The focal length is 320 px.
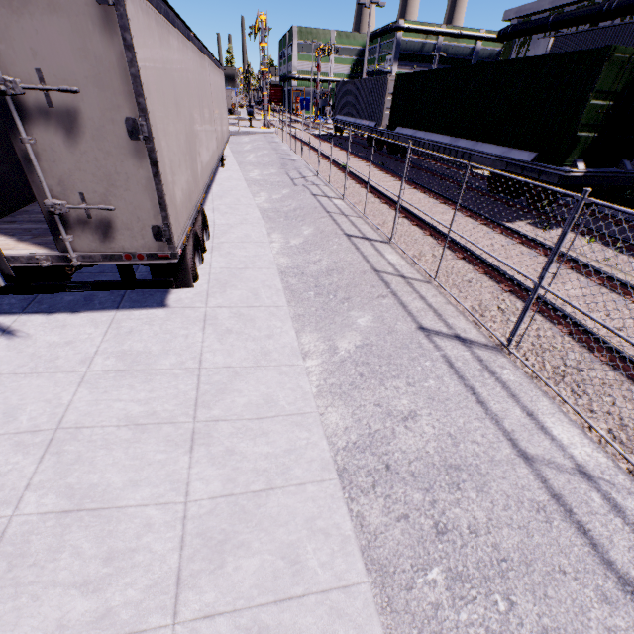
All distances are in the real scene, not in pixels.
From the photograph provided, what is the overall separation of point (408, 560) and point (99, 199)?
15.4 ft

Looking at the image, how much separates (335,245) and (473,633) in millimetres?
6926

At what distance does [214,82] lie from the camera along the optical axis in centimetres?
1027

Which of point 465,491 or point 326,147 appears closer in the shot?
point 465,491

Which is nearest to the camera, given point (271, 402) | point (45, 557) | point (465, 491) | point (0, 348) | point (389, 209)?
point (45, 557)

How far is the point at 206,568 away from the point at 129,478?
1.01 meters

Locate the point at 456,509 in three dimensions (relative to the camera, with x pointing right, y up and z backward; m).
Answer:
(1.19, -1.65, -2.72)

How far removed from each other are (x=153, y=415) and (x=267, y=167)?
16.6 m

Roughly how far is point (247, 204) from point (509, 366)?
8129mm

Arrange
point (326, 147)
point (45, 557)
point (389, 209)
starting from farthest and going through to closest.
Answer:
point (326, 147)
point (389, 209)
point (45, 557)

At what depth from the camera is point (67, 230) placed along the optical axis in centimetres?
375

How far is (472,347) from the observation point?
4.60 meters

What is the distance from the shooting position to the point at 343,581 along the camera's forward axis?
215 centimetres

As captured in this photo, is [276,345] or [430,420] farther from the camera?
[276,345]

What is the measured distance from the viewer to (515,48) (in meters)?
30.4

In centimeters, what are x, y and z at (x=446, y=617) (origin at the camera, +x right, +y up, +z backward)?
(90, -209, -221)

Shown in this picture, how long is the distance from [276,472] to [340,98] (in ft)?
104

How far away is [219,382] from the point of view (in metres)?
3.58

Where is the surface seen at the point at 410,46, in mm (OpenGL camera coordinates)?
(16860, 48797, -57094)

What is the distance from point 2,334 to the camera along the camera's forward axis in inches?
161

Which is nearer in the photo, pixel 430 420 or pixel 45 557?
pixel 45 557

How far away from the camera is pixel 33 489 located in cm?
253

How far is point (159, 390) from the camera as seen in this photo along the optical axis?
3.44 m
